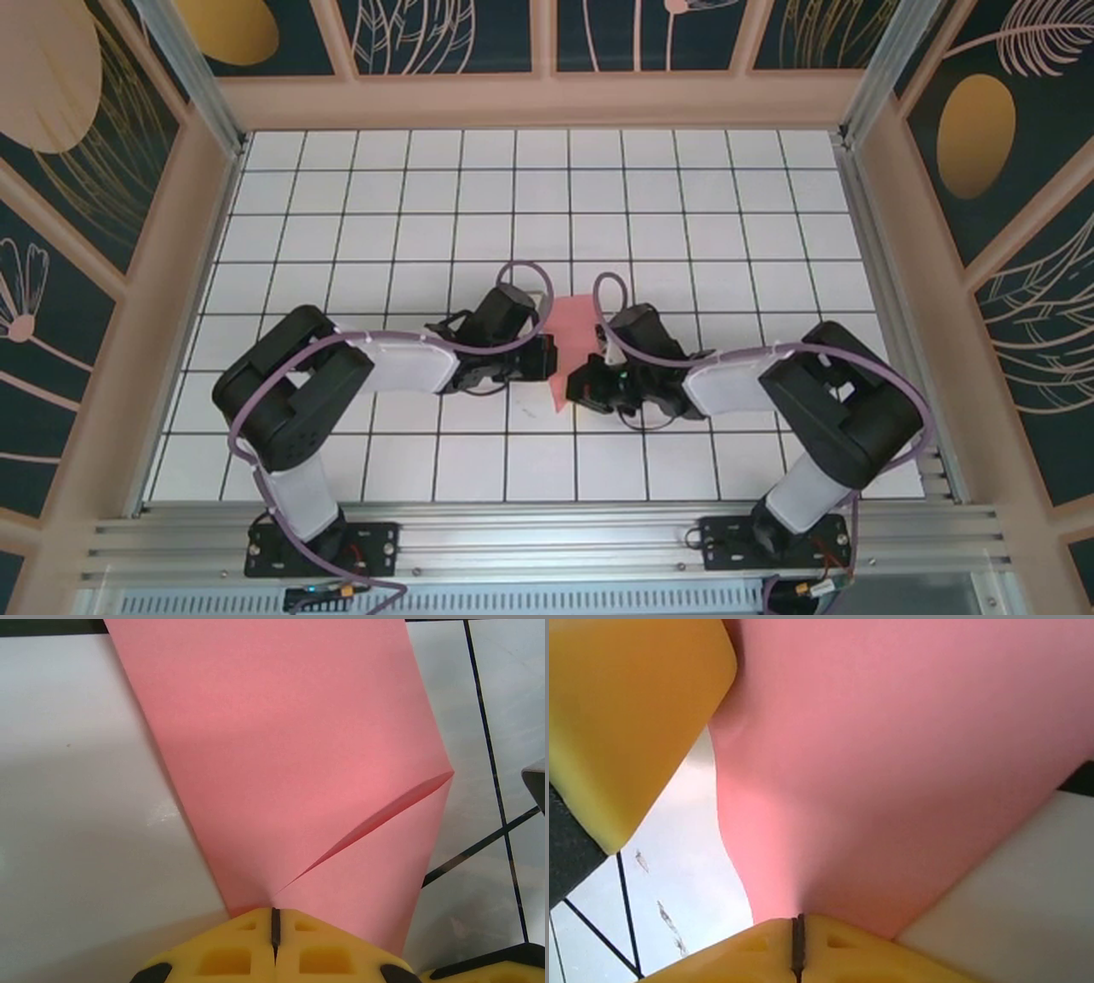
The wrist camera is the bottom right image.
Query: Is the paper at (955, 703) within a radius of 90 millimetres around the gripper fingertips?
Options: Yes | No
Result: Yes
